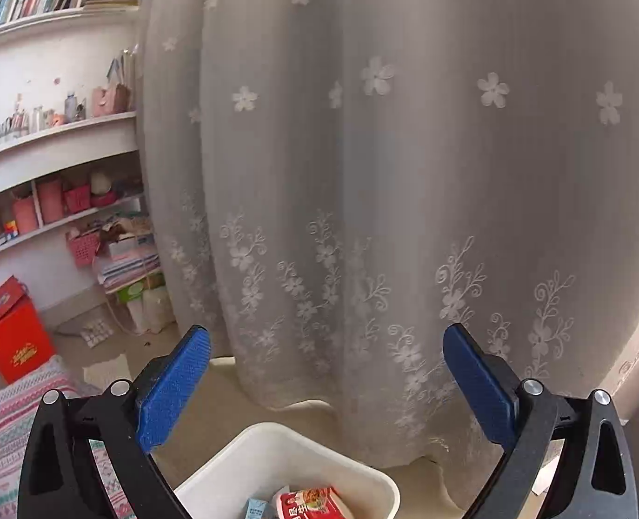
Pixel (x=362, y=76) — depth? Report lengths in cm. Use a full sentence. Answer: Pixel (x=362, y=76) sits 22.9 centimetres from the camera.
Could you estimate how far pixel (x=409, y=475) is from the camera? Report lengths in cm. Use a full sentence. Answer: The distance from the camera to pixel (x=409, y=475) comes out to 46.1 centimetres.
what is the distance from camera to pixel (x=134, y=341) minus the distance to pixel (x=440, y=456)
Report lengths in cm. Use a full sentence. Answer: Along the optical axis, pixel (x=134, y=341) is offset behind pixel (x=440, y=456) by 39.3 centimetres.
